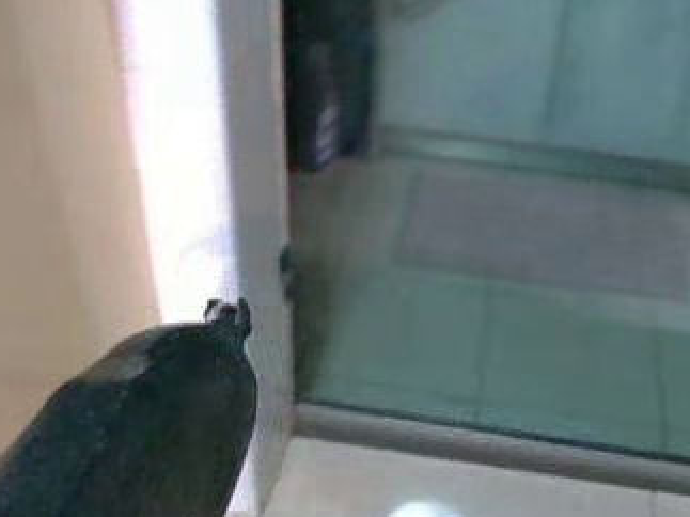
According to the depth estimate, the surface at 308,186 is 97.3 cm from the camera.
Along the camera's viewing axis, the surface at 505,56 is 84.0 cm out.
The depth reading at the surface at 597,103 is 83.9 cm.
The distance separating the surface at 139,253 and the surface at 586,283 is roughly 47.8 cm.
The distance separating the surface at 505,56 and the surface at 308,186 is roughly 26.3 cm.
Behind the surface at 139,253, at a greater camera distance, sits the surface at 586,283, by 18.3 cm.
